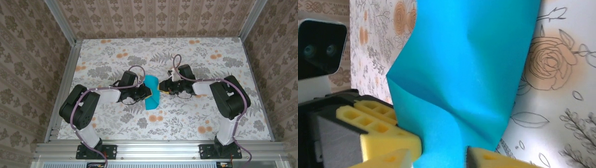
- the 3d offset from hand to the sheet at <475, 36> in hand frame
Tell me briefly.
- 19 millimeters right, 50 millimeters up and 31 millimeters forward, relative to the hand.
